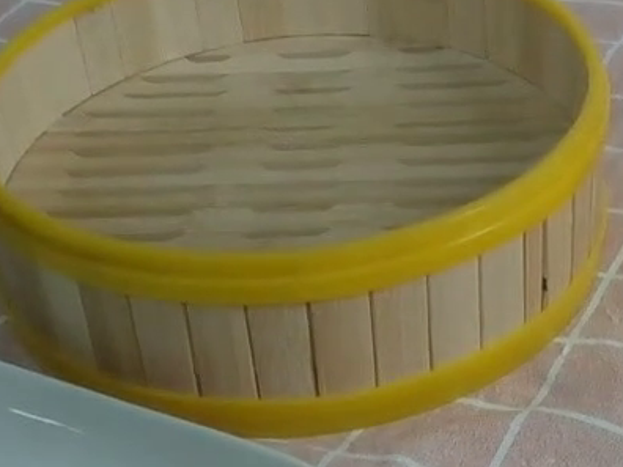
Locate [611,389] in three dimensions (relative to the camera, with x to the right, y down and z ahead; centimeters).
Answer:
(9.6, 4.9, 44.9)

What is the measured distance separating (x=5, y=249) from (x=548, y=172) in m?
0.173

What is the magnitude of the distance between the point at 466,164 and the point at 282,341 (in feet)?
0.403

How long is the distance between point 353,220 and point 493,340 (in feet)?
0.226

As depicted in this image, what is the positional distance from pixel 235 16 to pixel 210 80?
3.2 centimetres

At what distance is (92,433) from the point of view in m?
0.436

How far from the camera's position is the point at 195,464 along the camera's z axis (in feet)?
1.362

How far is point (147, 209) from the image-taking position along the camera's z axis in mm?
505

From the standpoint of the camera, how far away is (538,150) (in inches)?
20.30

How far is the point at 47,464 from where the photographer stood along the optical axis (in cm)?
43.5

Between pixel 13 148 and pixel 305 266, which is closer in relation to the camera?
pixel 305 266

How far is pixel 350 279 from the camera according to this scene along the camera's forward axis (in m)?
0.416

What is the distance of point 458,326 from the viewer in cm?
44.0

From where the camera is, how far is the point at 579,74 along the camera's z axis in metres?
0.502

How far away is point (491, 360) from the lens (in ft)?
1.486

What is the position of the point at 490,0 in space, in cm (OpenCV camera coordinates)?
(6.9, -8.9, 55.8)

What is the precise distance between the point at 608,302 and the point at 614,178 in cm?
8.1

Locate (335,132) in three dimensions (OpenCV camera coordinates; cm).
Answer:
(0.9, -3.8, 54.6)

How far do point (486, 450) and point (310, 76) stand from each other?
0.673 ft
